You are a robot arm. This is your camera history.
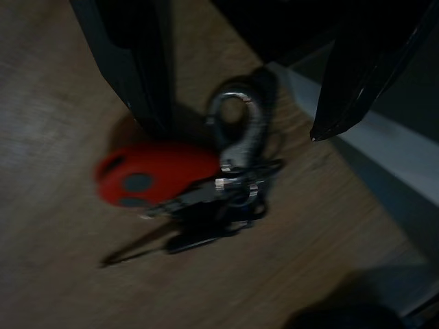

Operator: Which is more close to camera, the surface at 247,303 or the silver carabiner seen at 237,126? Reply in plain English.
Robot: The silver carabiner seen at 237,126 is in front.
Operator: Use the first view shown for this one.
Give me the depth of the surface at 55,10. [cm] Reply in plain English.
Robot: Approximately 8.0 centimetres.
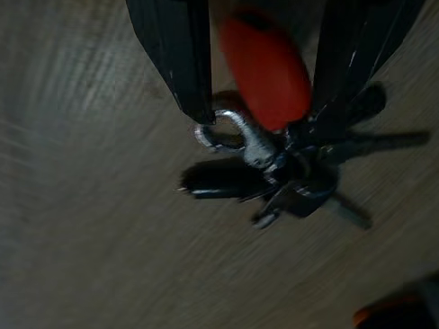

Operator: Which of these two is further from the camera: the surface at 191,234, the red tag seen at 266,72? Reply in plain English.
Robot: Probably the surface at 191,234.
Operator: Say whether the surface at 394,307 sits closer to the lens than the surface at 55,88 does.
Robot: nope
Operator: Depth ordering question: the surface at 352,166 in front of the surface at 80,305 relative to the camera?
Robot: yep
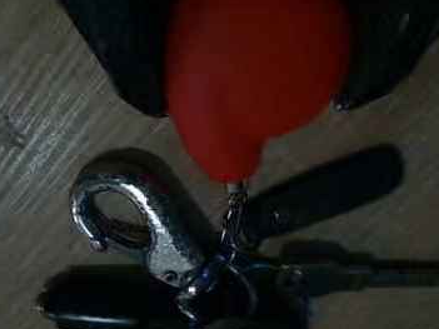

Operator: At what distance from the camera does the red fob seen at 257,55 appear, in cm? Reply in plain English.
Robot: Estimated at 9.1 centimetres.
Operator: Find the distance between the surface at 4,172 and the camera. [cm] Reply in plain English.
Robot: 12.1 centimetres.
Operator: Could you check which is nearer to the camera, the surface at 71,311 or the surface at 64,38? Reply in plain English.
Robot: Should be the surface at 64,38.
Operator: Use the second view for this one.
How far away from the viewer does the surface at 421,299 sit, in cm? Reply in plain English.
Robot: Roughly 26.8 centimetres.
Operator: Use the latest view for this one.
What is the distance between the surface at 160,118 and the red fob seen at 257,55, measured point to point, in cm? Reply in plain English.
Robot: 3.2 centimetres or so.
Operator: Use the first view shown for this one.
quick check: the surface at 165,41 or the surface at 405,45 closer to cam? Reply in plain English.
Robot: Should be the surface at 405,45.
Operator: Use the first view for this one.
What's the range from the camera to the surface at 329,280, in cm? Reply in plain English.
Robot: Approximately 23.6 centimetres.
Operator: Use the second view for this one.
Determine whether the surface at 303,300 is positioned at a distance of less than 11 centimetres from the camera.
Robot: nope
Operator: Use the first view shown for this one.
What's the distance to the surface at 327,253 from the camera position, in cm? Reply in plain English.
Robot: The surface at 327,253 sits about 21.1 centimetres away.
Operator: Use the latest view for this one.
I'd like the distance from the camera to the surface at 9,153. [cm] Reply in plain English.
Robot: Maybe 11.8 centimetres.
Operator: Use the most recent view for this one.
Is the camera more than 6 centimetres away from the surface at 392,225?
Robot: yep
